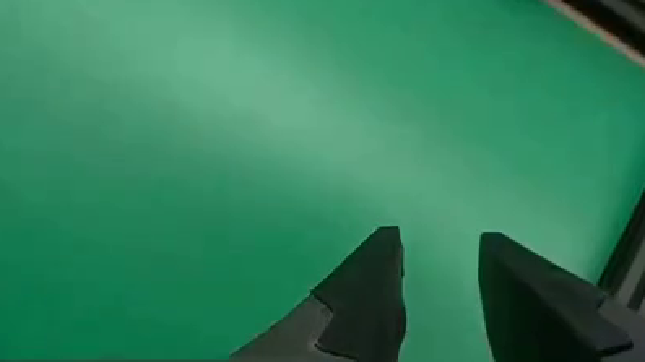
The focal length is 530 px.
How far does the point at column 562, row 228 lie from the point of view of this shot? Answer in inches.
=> 9.8
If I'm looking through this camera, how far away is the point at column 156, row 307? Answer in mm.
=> 241
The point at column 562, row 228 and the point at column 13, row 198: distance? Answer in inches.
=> 9.9
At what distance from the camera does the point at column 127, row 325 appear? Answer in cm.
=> 24.0
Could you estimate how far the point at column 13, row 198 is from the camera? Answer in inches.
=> 9.5
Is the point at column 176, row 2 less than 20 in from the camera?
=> yes
